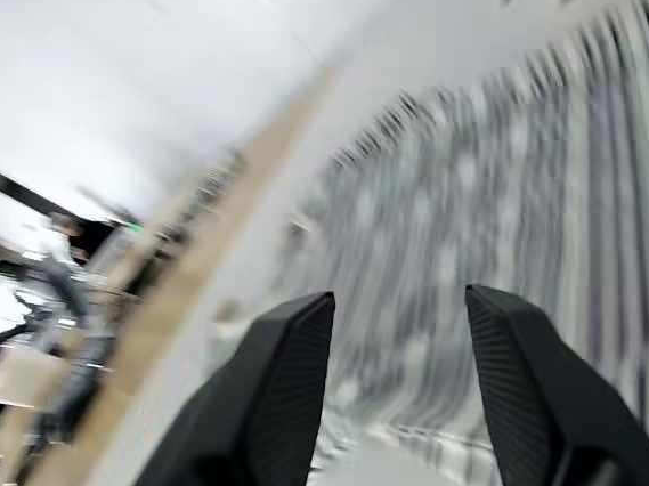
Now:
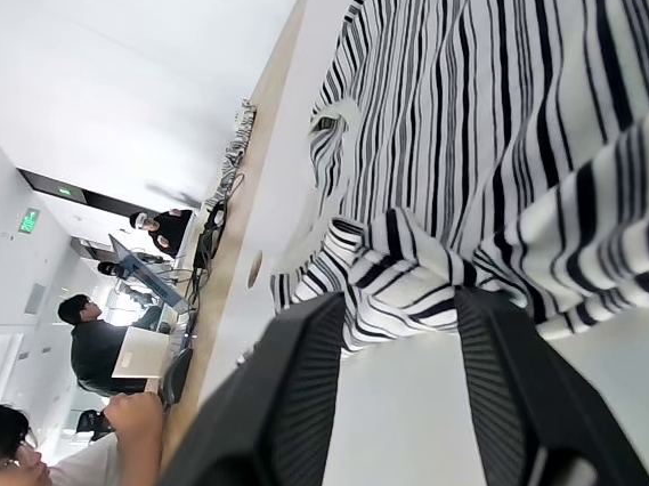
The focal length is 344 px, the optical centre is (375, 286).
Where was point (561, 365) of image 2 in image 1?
on the gripper
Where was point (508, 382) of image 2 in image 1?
on the gripper
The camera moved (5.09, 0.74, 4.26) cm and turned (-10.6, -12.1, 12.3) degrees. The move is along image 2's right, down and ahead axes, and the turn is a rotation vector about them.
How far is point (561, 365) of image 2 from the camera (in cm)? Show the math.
In image 1: it moves with the camera, so can't triangulate
Estimated depth: about 6.2 cm
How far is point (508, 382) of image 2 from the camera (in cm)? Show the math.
In image 1: it moves with the camera, so can't triangulate
Estimated depth: about 6.1 cm
